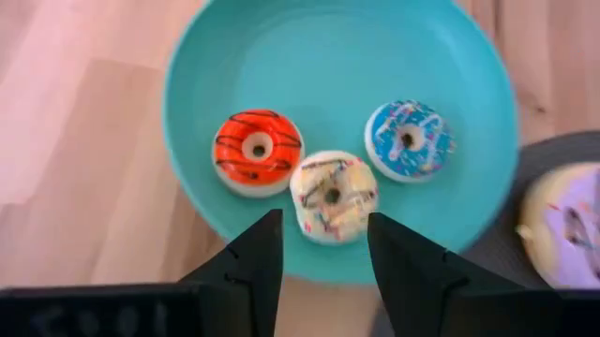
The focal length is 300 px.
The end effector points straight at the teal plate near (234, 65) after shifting 5.5 cm to the left and 5.3 cm up.
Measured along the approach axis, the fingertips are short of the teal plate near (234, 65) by 11.2 cm.
